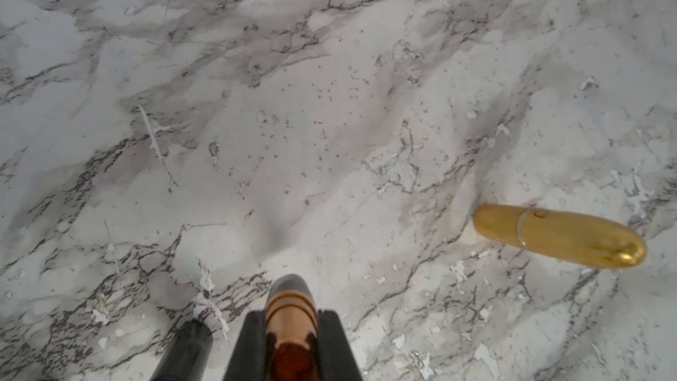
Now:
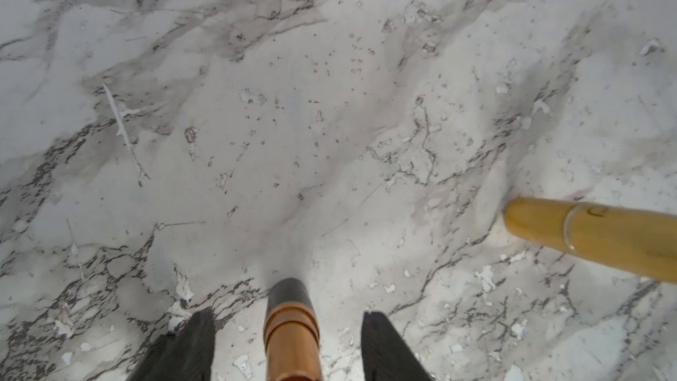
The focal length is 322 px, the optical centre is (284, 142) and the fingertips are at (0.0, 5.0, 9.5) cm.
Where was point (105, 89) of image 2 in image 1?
[140, 108]
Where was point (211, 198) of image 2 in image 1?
[231, 203]
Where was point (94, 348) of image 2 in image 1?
[127, 334]
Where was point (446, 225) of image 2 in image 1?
[427, 227]
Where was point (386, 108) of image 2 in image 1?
[378, 129]
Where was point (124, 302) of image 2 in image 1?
[154, 293]
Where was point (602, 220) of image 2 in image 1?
[543, 221]
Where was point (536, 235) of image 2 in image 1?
[498, 235]
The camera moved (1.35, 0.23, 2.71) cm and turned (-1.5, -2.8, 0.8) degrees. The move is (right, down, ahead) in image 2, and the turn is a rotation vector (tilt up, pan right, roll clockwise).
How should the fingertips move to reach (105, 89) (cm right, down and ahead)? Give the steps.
Same point in image 1: (140, 108)
Lens distortion: small
With the camera's turn undone = (140, 108) rotated by (1.5, 2.8, -0.8) degrees = (158, 102)
Shift in x = 158 - 105 = 53 px
Pixels from centre = 158 - 284 = -126 px
Depth = (focal length * move right - pixels from centre * move ahead) / shift = (322 * 1.35 - (-126) * 2.71) / 53 = (434.7 - (-341.46)) / 53 = 776.16 / 53 = 14.6 cm
Right of the camera = (x - centre x) * depth / focal length = (105 - 284) * 14.6 / 322 = -8.1 cm
Down from the camera = (y - centre y) * depth / focal length = (89 - 142) * 14.6 / 322 = -2.4 cm
Offset = (right, down, depth) - fingertips = (-8.1, -2.4, 14.6) - (0.0, 5.0, 9.5) = (-8.1, -7.4, 5.1) cm
If I closed now, would that point be between the fingertips? no
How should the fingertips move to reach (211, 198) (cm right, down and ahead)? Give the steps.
Same point in image 1: (231, 203)
Lens distortion: small
With the camera's turn undone = (231, 203) rotated by (1.5, 2.8, -0.8) degrees = (248, 195)
Shift in x = 248 - 211 = 37 px
Pixels from centre = 248 - 284 = -36 px
Depth = (focal length * move right - pixels from centre * move ahead) / shift = (322 * 1.35 - (-36) * 2.71) / 37 = (434.7 - (-97.56)) / 37 = 532.26 / 37 = 14.4 cm
Right of the camera = (x - centre x) * depth / focal length = (211 - 284) * 14.4 / 322 = -3.3 cm
Down from the camera = (y - centre y) * depth / focal length = (198 - 142) * 14.4 / 322 = 2.5 cm
Offset = (right, down, depth) - fingertips = (-3.3, 2.5, 14.4) - (0.0, 5.0, 9.5) = (-3.3, -2.5, 4.9) cm
If I closed now, would that point be between the fingertips? no
